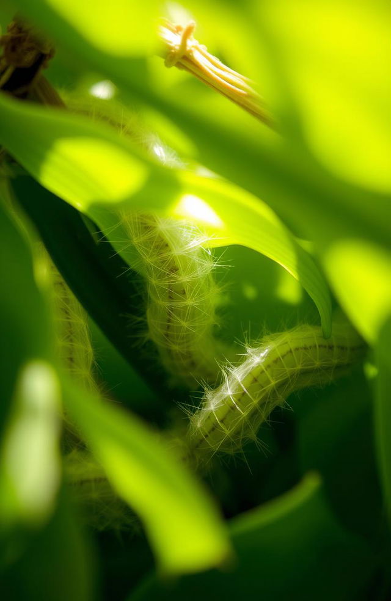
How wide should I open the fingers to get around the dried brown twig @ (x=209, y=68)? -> 0.3 cm.
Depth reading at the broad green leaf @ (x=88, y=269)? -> 10.6 cm.
